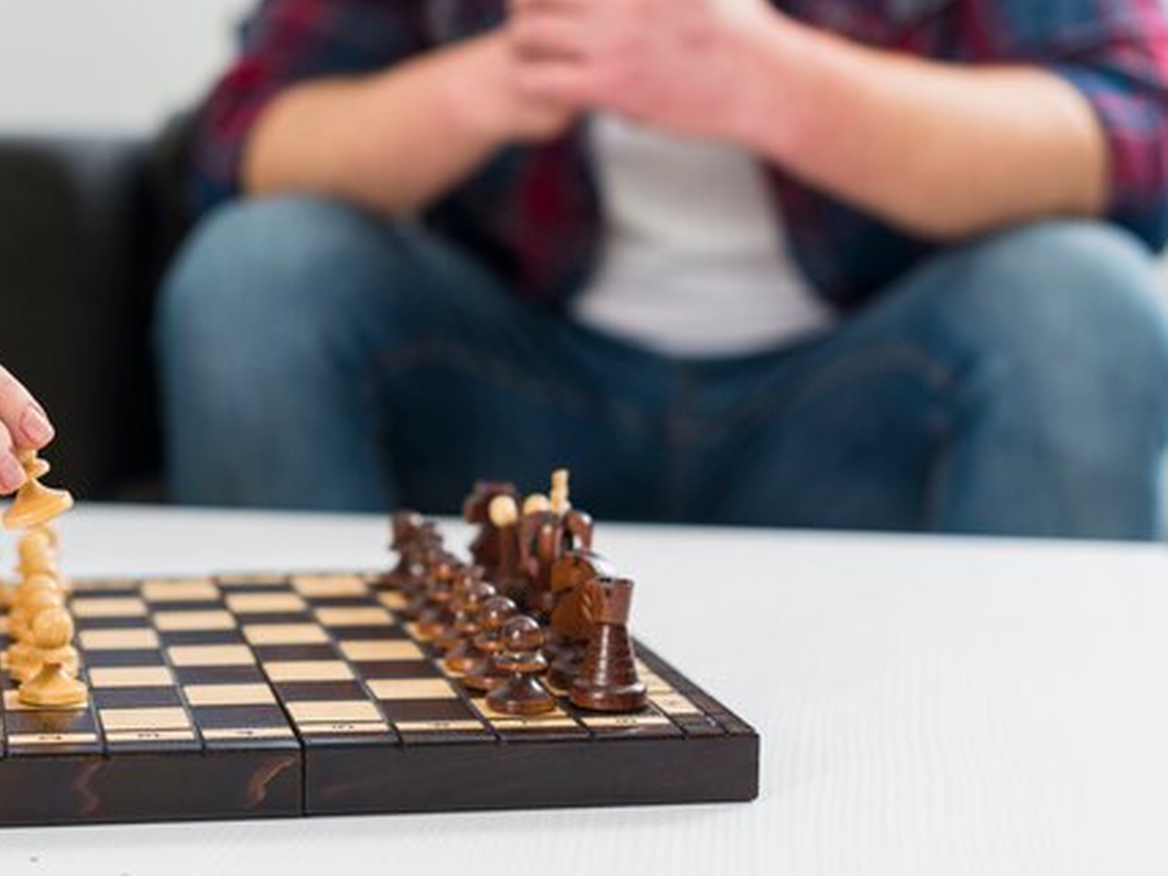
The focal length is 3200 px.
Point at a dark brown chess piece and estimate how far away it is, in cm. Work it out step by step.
Pixel: (607, 650)
Opposite edges: (607, 579), (609, 710)
Span in pixels = sqrt((609 - 607)^2 + (710 - 579)^2) = 131 px
Real span: about 5.1 cm
Depth = focal length * real span / span in pixels = 3200 * 5.1 / 131 = 124.6 cm
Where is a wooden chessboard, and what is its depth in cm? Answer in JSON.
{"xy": [257, 724], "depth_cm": 120.1}
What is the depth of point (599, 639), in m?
1.246
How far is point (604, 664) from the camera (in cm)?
123.3
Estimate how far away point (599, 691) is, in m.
1.223
